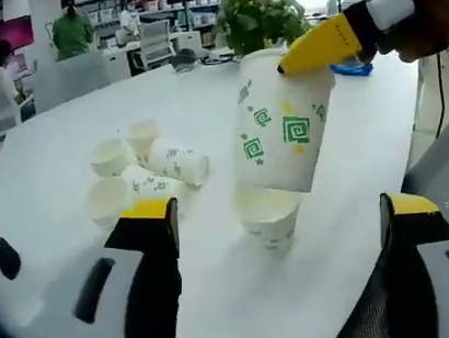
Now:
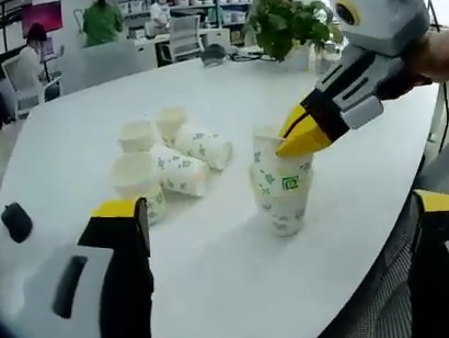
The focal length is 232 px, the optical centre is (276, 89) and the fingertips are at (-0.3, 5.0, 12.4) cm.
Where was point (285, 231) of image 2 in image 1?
[276, 252]
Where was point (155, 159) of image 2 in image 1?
[128, 183]
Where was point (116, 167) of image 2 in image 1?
[92, 194]
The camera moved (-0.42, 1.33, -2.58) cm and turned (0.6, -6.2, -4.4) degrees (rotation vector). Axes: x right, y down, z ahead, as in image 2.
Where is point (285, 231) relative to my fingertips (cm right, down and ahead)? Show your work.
Match in image 1: (276, 252)
Lens distortion: too large to triangulate
Depth ~ 23.8 cm
Right of the camera ~ 1.0 cm
Down from the camera ~ 16.8 cm
From the fingertips = (right, down, depth) - fingertips = (1.0, 16.8, 23.8) - (-0.3, 5.0, 12.4) = (1.3, 11.8, 11.4) cm
Between the fingers? no
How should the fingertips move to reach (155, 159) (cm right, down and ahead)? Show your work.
Match in image 1: (128, 183)
Lens distortion: too large to triangulate
Depth ~ 26.8 cm
Right of the camera ~ -16.2 cm
Down from the camera ~ 9.3 cm
From the fingertips = (right, down, depth) - fingertips = (-16.2, 9.3, 26.8) - (-0.3, 5.0, 12.4) = (-15.9, 4.3, 14.4) cm
Between the fingers? no
